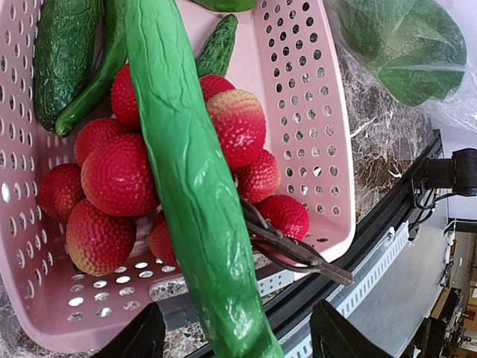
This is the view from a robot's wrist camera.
Input: right shift needed to reach the green pepper at 194,182?
Output: no
Input: If the gripper moves 3 centimeters in the direction it points, is it still short of the green pepper at 194,182, or not?
Output: no
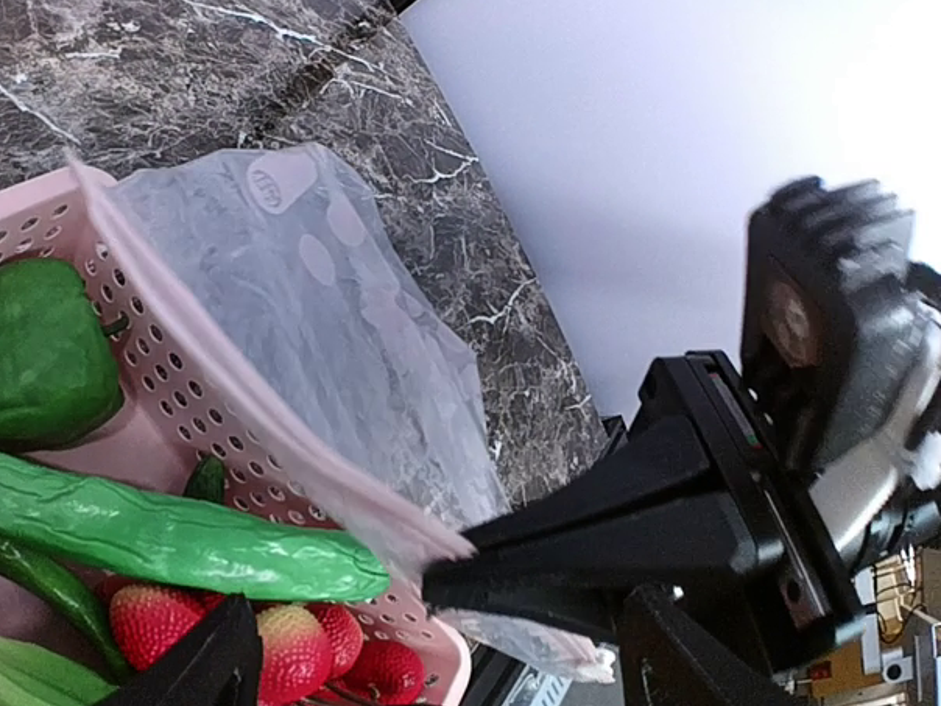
Input: right shift needed to reach the pink basket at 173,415?
Output: no
Input: If the gripper moves 6 centimeters in the direction it points, is it still short of the pink basket, or not?
Output: yes
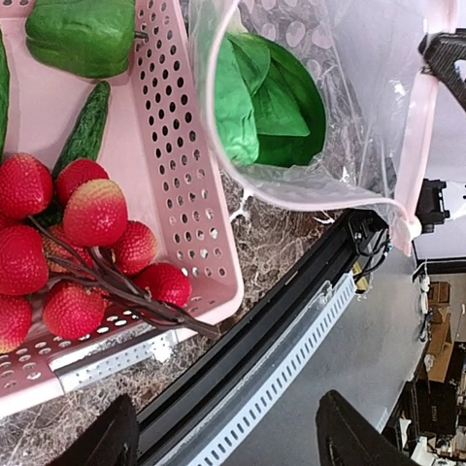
Input: right shift needed to reach the green pepper at 83,38?
Output: no
Input: If the gripper moves 37 centimeters in the direction it points, is it still short of the green pepper at 83,38, or not?
Output: no
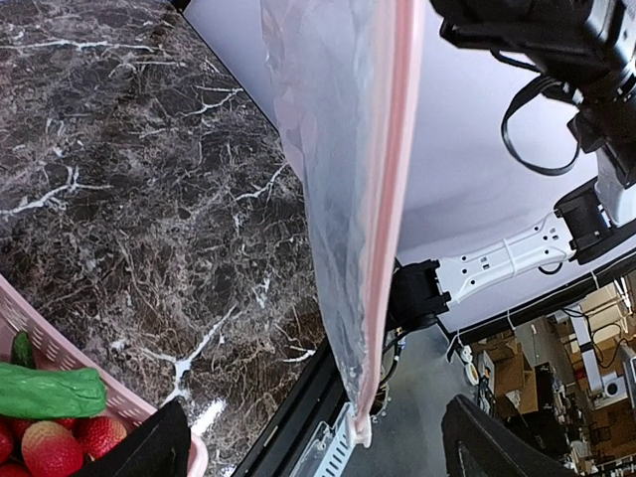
Input: right shift needed to reach the basket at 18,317?
Output: no
Input: If the gripper moves 10 centimeters in the direction it points, is it still short of the basket, or not?
Output: no
